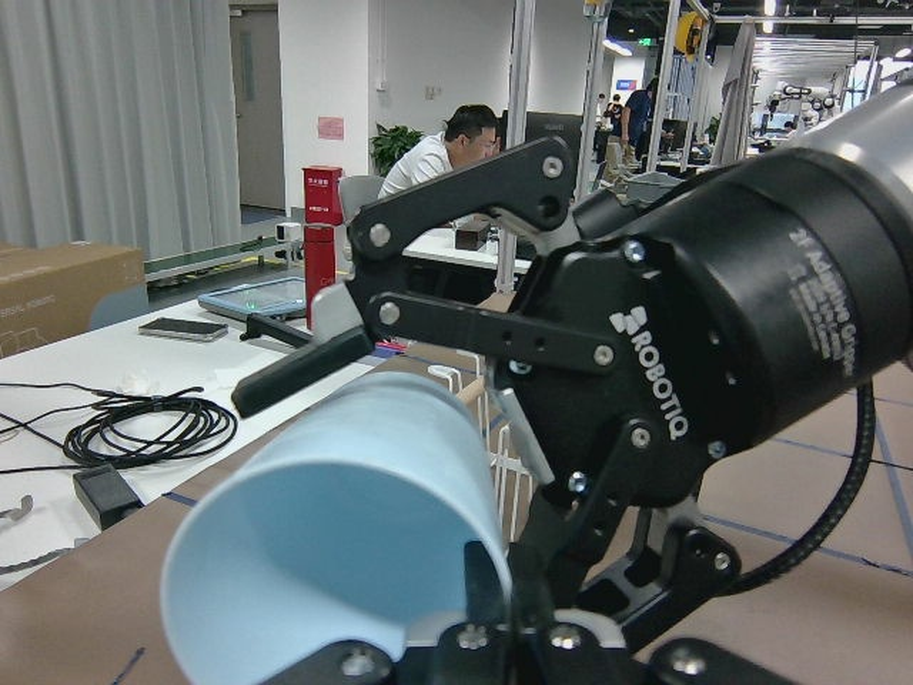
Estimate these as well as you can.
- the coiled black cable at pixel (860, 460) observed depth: 218 mm
